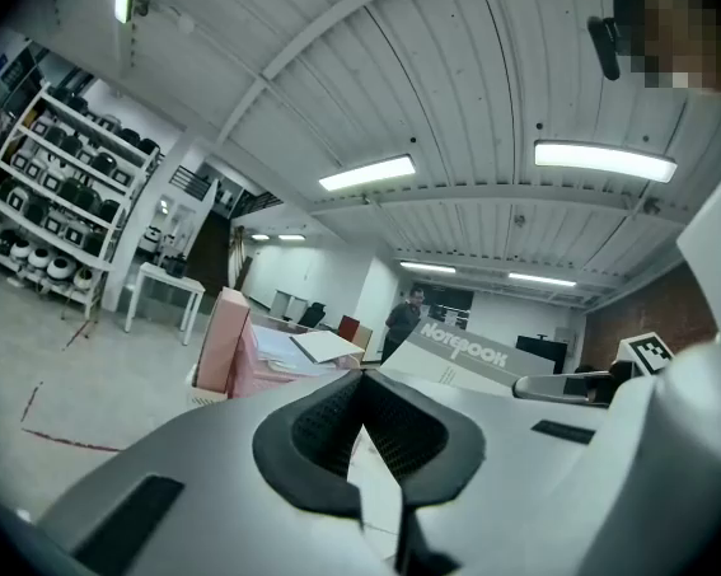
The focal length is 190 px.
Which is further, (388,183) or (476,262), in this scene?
(476,262)

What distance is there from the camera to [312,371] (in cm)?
37.5

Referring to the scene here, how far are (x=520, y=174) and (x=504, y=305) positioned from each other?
3.386 m

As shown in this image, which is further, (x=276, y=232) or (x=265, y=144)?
(x=276, y=232)

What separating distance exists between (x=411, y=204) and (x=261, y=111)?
219.8 centimetres

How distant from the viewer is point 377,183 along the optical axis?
2.419 metres

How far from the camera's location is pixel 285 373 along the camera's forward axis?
32.6 centimetres

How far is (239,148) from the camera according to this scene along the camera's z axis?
2.242 metres

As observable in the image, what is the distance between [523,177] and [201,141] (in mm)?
4170

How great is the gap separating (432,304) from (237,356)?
188.59 inches

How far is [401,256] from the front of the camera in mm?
4333

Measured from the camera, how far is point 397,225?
3404 millimetres

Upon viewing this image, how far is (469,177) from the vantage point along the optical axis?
1.752 meters

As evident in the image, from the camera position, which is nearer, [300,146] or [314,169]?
[300,146]

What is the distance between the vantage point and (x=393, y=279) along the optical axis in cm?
464.1

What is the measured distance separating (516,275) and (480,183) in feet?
6.265

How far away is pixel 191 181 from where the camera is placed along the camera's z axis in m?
4.530

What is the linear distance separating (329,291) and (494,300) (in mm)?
3838

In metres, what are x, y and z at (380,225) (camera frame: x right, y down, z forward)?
(0.395, -1.205, 3.567)

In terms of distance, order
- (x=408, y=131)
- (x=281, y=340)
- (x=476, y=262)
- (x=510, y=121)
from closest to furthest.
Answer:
1. (x=281, y=340)
2. (x=510, y=121)
3. (x=408, y=131)
4. (x=476, y=262)

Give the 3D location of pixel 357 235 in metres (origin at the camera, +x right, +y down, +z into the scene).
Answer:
(-0.059, -1.188, 4.248)

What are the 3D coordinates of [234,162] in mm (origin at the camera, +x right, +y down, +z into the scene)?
(-1943, -1905, 2273)

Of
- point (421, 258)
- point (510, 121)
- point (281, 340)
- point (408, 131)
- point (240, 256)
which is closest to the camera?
point (281, 340)
